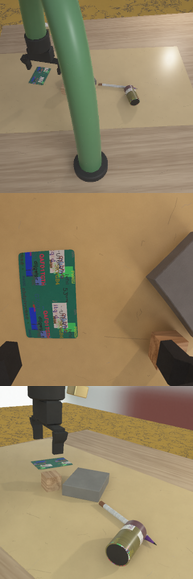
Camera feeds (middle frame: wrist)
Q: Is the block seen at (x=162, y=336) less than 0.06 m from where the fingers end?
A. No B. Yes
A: A. No
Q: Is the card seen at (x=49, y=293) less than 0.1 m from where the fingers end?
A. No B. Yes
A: B. Yes
